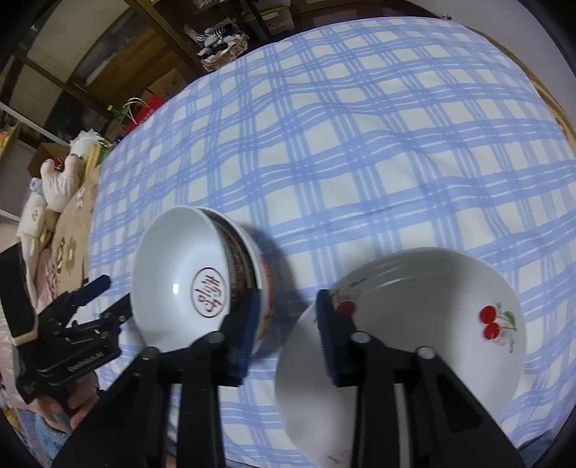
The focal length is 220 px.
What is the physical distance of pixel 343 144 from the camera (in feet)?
0.586

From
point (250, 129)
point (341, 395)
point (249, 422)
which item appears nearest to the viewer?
point (341, 395)

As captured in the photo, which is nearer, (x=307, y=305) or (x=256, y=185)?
(x=307, y=305)

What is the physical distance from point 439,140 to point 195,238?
0.742 ft

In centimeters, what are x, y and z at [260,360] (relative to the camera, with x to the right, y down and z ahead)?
(-2.3, 10.5, 17.1)

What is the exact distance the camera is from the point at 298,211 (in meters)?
0.183

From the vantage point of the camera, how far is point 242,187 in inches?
8.23

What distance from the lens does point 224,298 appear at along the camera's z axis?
0.161 meters

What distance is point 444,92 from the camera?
0.152 meters

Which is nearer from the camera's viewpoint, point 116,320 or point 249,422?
point 116,320

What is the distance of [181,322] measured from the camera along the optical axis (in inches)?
6.55

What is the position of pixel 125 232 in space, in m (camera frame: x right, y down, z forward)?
(-0.264, -0.011, 0.291)

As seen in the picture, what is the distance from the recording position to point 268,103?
0.737ft

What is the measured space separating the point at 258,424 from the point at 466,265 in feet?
0.728

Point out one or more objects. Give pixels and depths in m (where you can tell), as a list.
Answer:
- white cherry plate (432, 324): 0.124 m
- soft toy (65, 180)

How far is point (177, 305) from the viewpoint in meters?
0.172

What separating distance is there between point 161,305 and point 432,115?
1.001 ft

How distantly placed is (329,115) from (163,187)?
23.0 cm
